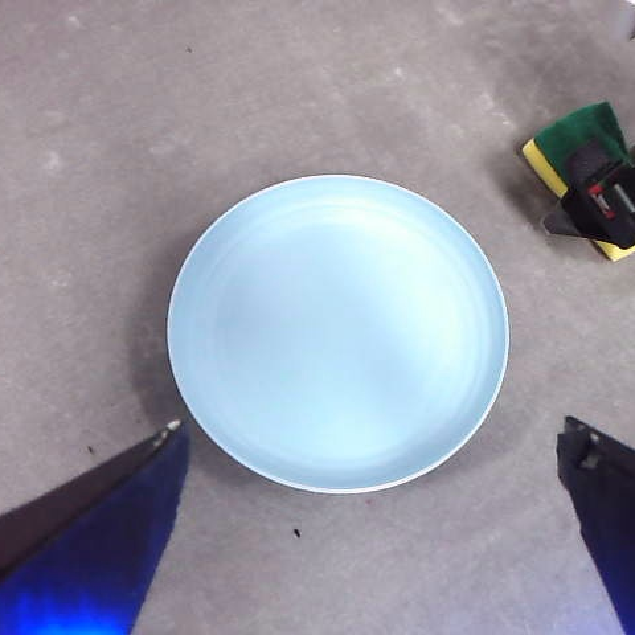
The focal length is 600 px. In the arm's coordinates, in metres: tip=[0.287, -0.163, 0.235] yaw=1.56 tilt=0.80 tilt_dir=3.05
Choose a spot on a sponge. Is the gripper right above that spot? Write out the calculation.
Sponge: at (548, 151)
Spot straight below the gripper: (344, 539)
Gap right in the image ≈ 0.136 m
Gap up in the image ≈ 0.249 m
Image right, in the arm's axes = (cos(yaw), sin(yaw)) = (cos(1.56), sin(1.56)) = (0.011, 1.000)
Image up, in the arm's axes = (-sin(yaw), cos(yaw)) = (-1.000, 0.011)
Move = gap right × image right + gap up × image up = 0.136 × (0.011, 1.000) + 0.249 × (-1.000, 0.011) = (-0.248, 0.139) m
Goal = tip + move = (0.287, -0.163) + (-0.248, 0.139) = (0.039, -0.024) m
Distance to move = √((-0.248)² + 0.139²) = 0.284 m
Lined up (within 0.02 m)? 0.284 ≥ 0.02, so no
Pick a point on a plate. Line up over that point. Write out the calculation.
Plate: at (340, 324)
Spot straight below the gripper: (344, 539)
Gap right in the image ≈ -0.004 m
Gap up in the image ≈ 0.125 m
Image right, in the arm's axes = (cos(yaw), sin(yaw)) = (cos(1.56), sin(1.56)) = (0.011, 1.000)
Image up, in the arm's axes = (-sin(yaw), cos(yaw)) = (-1.000, 0.011)
Move = gap right × image right + gap up × image up = -0.004 × (0.011, 1.000) + 0.125 × (-1.000, 0.011) = (-0.125, -0.003) m
Goal = tip + move = (0.287, -0.163) + (-0.125, -0.003) = (0.162, -0.166) m
Distance to move = √((-0.125)² + (-0.003)²) = 0.125 m
Lined up to begin with (within 0.02 m)? 0.125 ≥ 0.02, so no
